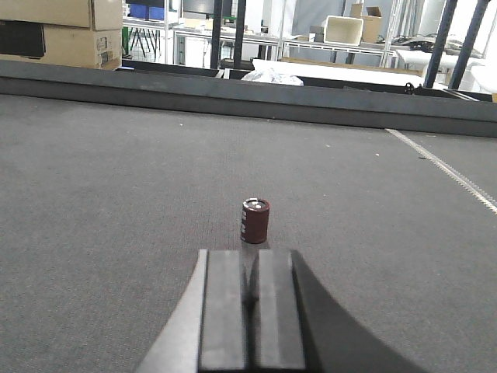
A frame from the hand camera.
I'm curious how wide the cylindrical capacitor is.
2.8 cm
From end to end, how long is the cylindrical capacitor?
4.9 cm
